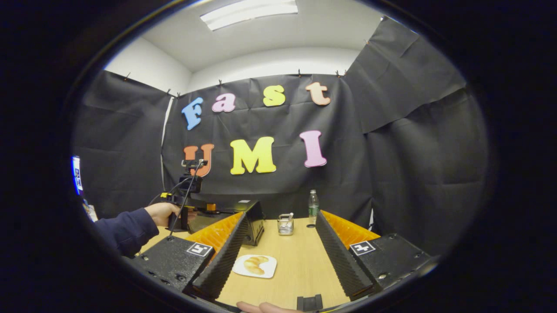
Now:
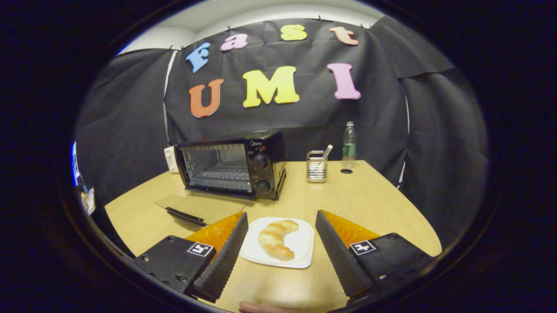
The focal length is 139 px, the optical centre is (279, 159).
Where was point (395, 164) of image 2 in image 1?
[363, 212]
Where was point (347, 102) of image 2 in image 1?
[315, 169]
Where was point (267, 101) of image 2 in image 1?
[250, 170]
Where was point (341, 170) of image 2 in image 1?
[307, 225]
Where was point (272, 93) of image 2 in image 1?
[254, 163]
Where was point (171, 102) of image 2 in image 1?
[168, 156]
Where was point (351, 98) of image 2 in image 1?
[318, 165]
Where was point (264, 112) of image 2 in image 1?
[247, 179]
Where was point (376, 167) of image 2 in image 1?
[344, 216]
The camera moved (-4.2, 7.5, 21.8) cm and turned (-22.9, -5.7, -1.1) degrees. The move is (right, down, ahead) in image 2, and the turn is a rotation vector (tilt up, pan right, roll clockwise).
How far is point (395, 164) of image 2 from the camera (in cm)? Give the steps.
Match in image 1: (363, 212)
Lens distortion: too large to triangulate
Depth by eye ≈ 68.9 cm
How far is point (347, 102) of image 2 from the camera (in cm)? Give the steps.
Match in image 1: (315, 169)
Lens distortion: too large to triangulate
Depth by eye ≈ 68.1 cm
